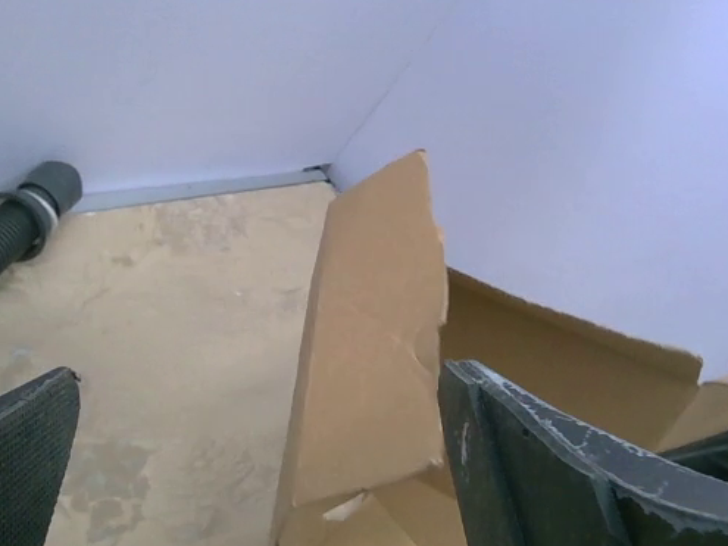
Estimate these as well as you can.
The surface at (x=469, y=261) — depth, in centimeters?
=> 93.9 centimeters
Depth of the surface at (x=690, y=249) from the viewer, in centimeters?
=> 77.1 centimeters
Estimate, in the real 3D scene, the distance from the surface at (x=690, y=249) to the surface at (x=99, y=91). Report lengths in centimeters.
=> 67.7 centimeters
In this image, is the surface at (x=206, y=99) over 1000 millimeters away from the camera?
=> Nope
